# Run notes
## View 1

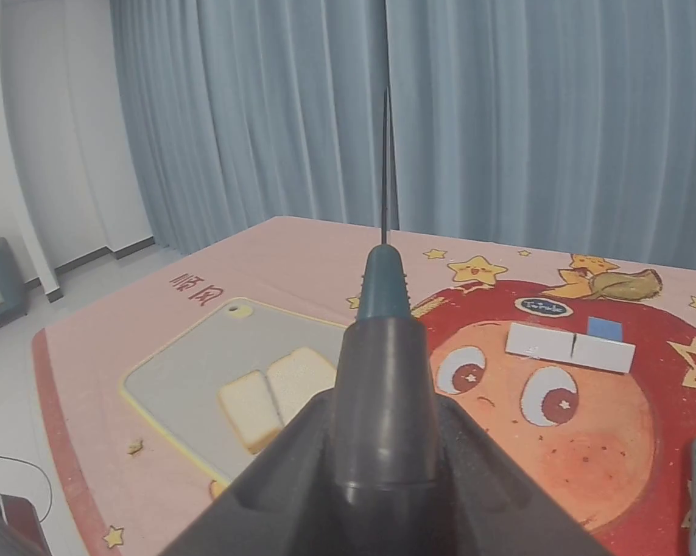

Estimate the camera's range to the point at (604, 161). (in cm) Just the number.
63.8
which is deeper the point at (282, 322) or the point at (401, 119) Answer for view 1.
point at (401, 119)
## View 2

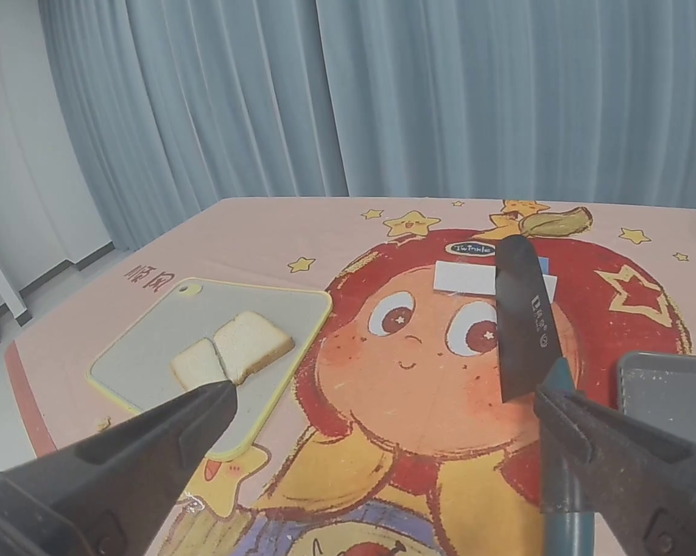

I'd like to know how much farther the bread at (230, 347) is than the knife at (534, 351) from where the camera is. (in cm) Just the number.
11.5
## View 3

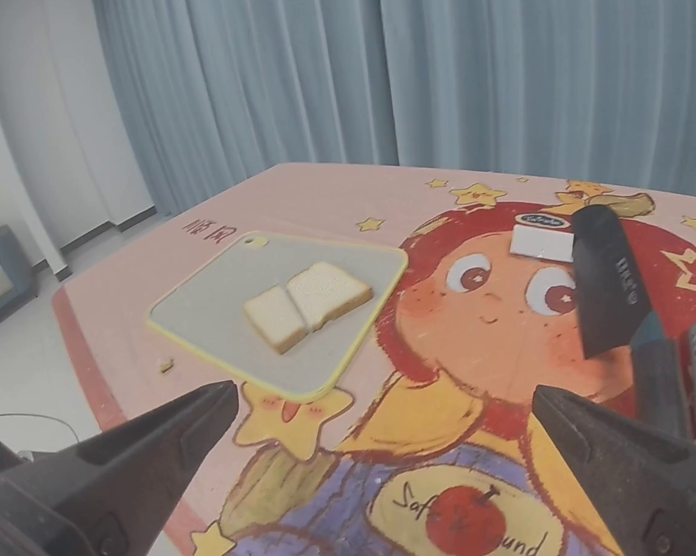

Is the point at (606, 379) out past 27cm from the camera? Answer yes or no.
No.
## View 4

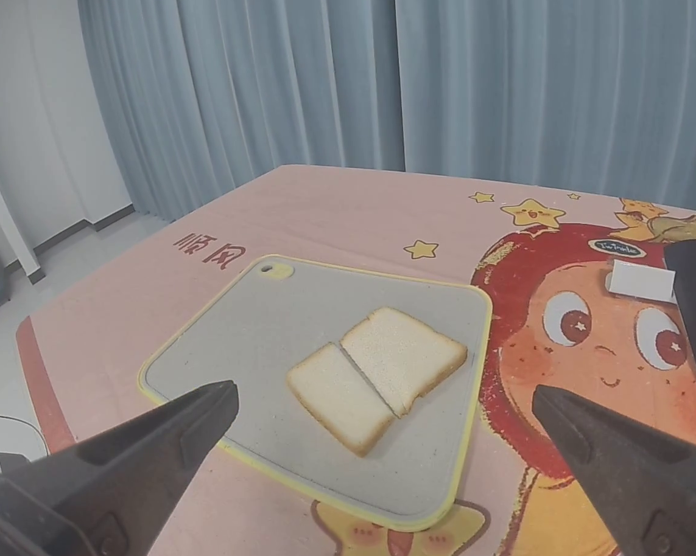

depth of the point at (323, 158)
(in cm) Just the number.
126.7
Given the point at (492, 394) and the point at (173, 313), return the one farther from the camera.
point at (173, 313)
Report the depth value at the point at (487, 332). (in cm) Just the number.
22.5
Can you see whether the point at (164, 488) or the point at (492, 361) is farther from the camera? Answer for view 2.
point at (492, 361)
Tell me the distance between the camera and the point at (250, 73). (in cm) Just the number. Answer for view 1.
131.8
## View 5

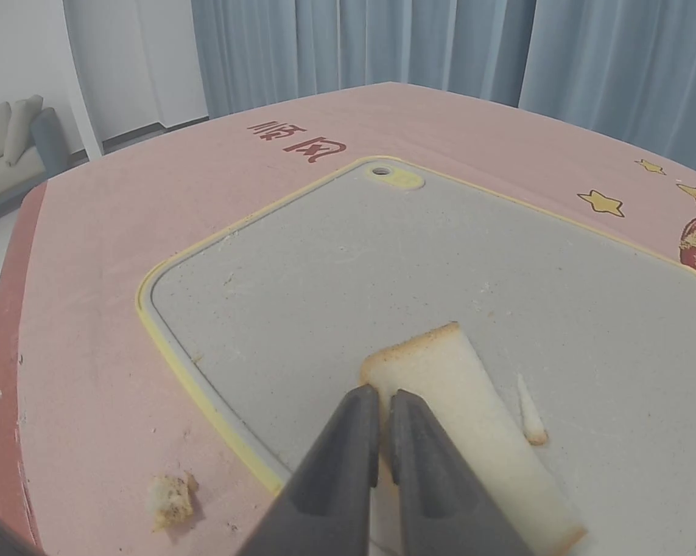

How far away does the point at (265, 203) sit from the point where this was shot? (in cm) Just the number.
19.9
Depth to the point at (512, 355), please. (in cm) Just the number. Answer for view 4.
20.9
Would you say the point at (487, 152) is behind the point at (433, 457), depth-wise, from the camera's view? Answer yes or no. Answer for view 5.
Yes.
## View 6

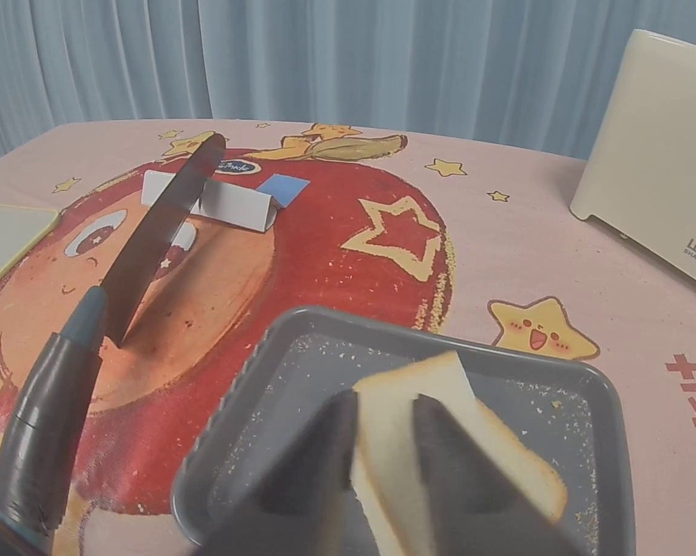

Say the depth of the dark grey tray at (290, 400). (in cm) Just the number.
13.0
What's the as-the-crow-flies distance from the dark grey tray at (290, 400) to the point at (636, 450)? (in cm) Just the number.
15.3
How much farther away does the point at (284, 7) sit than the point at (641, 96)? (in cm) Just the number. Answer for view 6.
54.4
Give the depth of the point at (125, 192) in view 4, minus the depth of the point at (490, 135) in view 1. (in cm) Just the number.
194.2
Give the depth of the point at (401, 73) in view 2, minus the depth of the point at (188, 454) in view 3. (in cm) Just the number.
74.3
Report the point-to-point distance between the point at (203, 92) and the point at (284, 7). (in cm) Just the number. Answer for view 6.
40.7
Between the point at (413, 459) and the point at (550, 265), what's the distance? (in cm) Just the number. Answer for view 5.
11.9
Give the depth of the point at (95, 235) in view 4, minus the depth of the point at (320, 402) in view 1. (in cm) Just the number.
255.3
